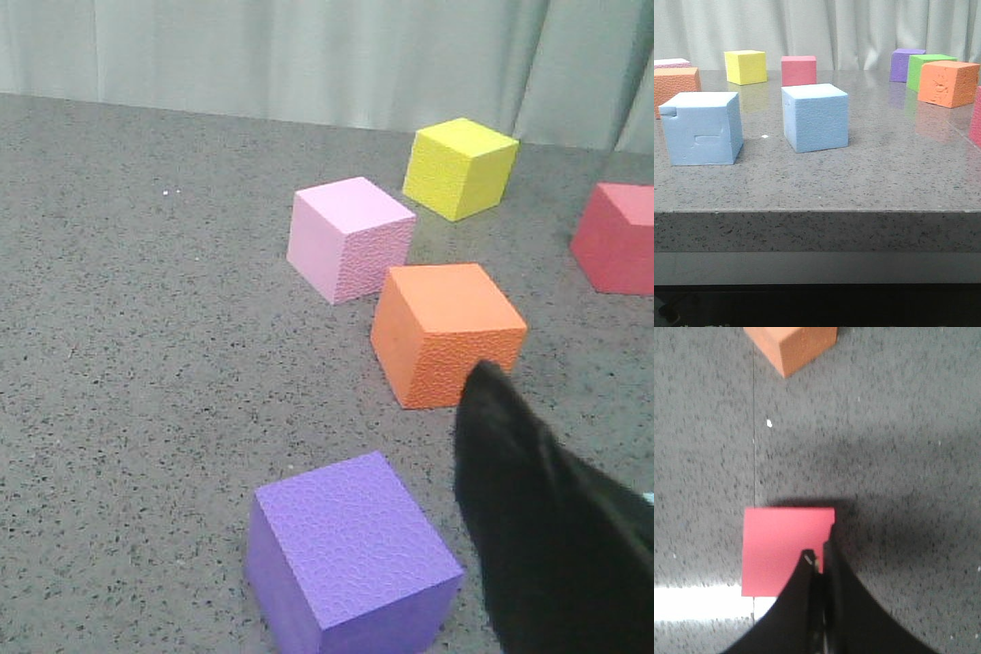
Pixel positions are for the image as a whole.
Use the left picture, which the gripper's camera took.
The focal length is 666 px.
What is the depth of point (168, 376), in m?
0.403
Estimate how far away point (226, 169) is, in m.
0.627
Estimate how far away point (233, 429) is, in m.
0.372
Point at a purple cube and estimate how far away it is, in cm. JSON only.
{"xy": [355, 559], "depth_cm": 24.9}
